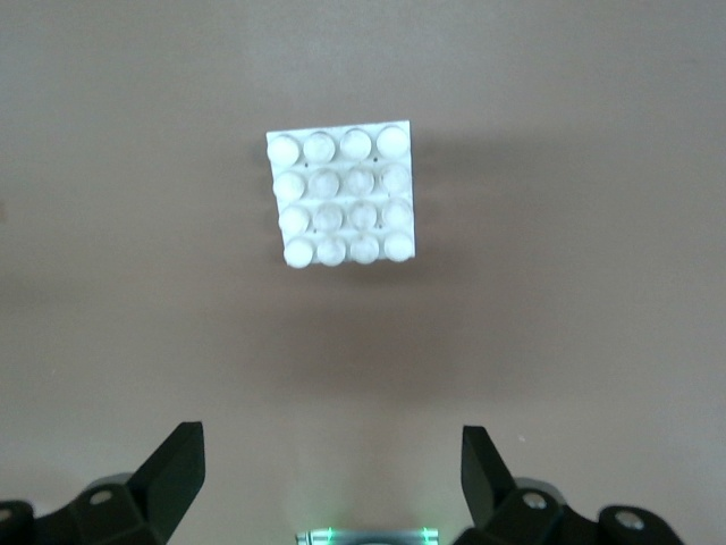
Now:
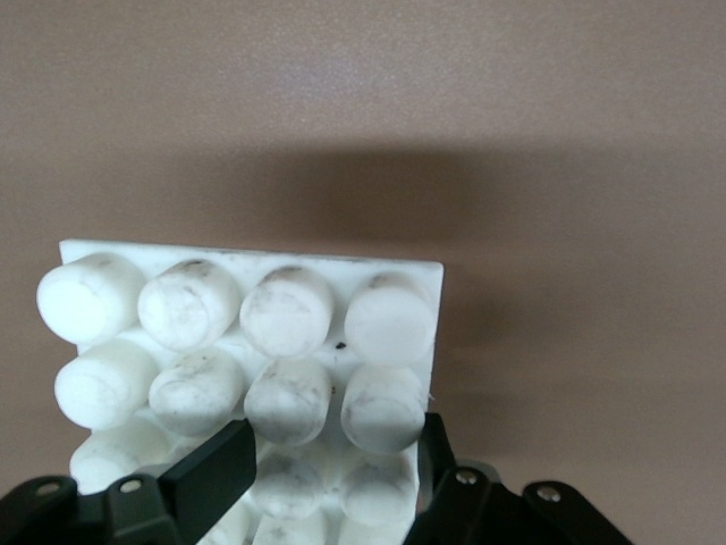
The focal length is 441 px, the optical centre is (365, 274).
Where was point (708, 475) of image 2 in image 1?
[538, 213]
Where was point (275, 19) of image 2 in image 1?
[364, 38]
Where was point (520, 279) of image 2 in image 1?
[457, 132]
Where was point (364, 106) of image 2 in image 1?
[397, 67]
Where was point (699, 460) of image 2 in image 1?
[534, 206]
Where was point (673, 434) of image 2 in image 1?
[522, 195]
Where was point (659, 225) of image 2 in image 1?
[506, 107]
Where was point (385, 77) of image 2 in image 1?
[404, 57]
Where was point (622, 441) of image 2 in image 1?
[502, 200]
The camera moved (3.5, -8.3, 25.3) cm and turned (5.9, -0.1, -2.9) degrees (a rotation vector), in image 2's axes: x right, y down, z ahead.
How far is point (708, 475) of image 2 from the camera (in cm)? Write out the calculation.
Match in image 1: (538, 213)
Lens distortion: small
With the camera's turn undone = (538, 213) rotated by (-5.9, 0.1, 2.9) degrees = (539, 268)
Disparity in y = 268 − 475 = -207 px
Pixels from centre = 268 − 274 = -6 px
Depth = (focal length × move down − pixels from centre × move ahead) ÷ disparity = (441 × (-8.3) − (-6) × 25.3) ÷ (-207) = (-3660.3 − (-151.8)) ÷ (-207) = -3508.5 ÷ (-207) = 16.9 cm
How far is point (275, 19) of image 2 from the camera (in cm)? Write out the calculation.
Match in image 1: (364, 38)
Lens distortion: small
With the camera's turn undone = (364, 38) rotated by (-5.9, 0.1, 2.9) degrees = (375, 94)
Disparity in x = 375 − 275 = 100 px
Pixels from centre = 375 − 365 = 10 px
Depth = (focal length × move right − pixels from centre × move ahead) ÷ disparity = (441 × 3.5 − 10 × 25.3) ÷ 100 = (1543.5 − 253) ÷ 100 = 1290.5 ÷ 100 = 12.9 cm
